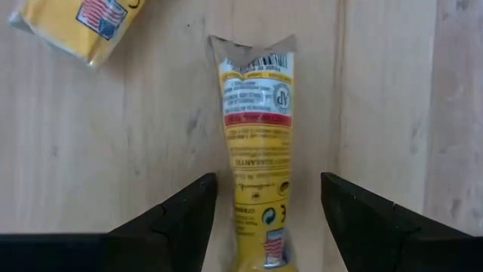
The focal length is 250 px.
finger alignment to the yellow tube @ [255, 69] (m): 0.006 to the left, then 0.049 up
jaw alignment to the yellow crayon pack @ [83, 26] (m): 0.067 to the left, then 0.064 up
